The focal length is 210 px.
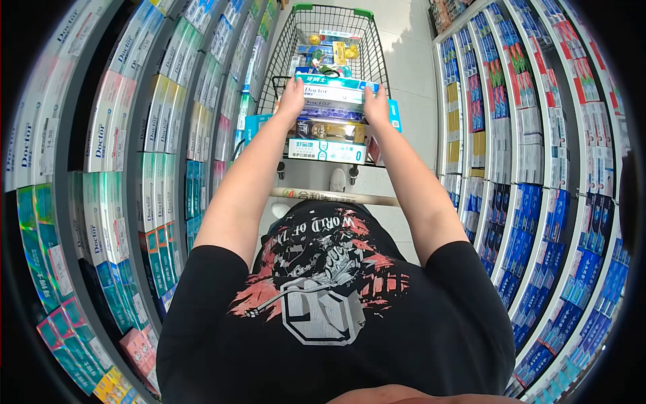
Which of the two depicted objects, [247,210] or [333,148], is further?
[333,148]

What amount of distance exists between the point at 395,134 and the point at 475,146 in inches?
44.29

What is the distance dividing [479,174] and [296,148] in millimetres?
1207

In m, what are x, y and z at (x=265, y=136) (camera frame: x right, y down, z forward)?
(-0.105, -0.124, 0.362)

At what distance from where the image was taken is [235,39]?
755mm

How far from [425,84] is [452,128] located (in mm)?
493

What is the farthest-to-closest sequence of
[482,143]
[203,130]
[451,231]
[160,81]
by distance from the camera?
[482,143] > [203,130] > [160,81] > [451,231]

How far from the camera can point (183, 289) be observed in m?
0.189

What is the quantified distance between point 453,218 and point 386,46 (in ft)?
5.773

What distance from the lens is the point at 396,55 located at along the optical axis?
1371 mm

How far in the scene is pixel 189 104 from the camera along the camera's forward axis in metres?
0.574

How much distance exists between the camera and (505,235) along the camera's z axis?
775mm

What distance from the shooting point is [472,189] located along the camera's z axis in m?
1.126

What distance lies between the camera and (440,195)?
0.317 metres

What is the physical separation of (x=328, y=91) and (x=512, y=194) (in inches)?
41.46

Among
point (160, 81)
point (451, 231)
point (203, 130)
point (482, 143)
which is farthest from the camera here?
point (482, 143)

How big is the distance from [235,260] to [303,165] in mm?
1213

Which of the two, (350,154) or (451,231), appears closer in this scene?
(451,231)

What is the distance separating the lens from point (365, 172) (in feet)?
4.615

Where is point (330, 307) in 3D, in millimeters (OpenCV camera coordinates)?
(10, 128, 234)

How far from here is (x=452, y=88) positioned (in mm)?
1192

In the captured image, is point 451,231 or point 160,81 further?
point 160,81

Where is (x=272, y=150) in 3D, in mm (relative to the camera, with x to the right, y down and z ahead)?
(-94, -99, 373)
